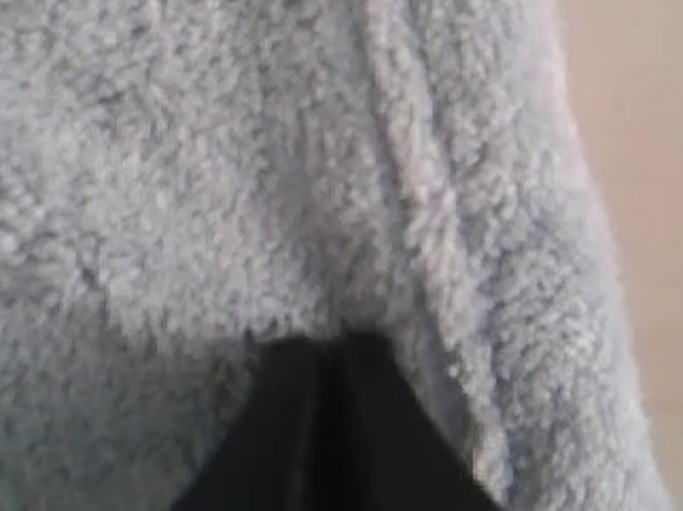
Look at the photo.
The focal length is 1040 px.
Q: Can you tell how far point (x=607, y=336) is from the camera? I need it in cm. Leave out the unit.
A: 11.4
Q: need distance point (x=384, y=427) to point (x=104, y=323)
I need it in cm. Leave out the unit.
A: 3.3
Q: What's the z-distance of point (x=336, y=147) from the camera? I need it in cm. Leave out the unit.
A: 10.7
